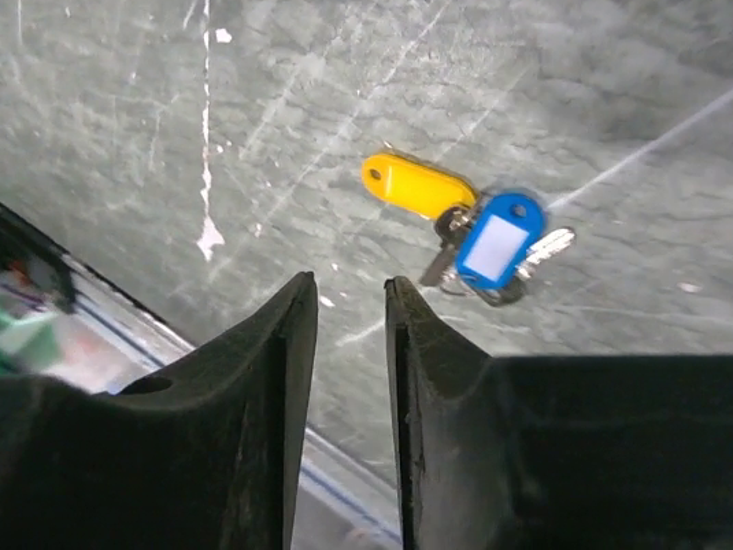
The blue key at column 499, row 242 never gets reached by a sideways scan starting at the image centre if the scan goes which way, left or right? Left.
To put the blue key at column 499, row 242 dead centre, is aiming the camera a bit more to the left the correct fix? No.
